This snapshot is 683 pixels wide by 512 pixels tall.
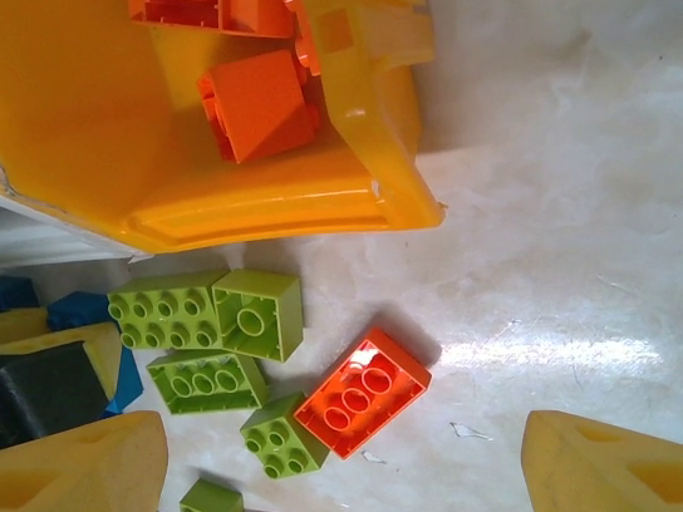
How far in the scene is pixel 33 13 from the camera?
0.149 m

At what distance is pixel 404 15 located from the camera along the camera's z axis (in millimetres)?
123

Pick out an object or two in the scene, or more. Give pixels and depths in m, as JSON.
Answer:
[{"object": "orange bin", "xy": [127, 157], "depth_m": 0.178}]

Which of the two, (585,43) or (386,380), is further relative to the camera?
(386,380)

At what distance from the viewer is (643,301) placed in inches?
6.48

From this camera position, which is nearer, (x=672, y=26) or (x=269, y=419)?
(x=672, y=26)

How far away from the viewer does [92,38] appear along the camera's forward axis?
6.55 inches

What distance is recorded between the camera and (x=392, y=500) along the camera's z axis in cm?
24.6

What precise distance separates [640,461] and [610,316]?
0.113m

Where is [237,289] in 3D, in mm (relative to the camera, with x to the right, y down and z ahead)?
(-42, 14, 203)

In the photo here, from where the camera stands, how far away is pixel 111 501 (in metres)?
0.073

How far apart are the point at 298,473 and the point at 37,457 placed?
17.7 cm

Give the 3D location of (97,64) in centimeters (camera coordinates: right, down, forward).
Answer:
(-8.4, -6.6, 16.8)

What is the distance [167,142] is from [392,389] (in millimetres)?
138

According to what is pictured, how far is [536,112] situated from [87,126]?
5.82 inches

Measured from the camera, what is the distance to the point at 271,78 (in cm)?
16.4

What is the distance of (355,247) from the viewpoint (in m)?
0.199

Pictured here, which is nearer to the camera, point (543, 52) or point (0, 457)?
point (0, 457)
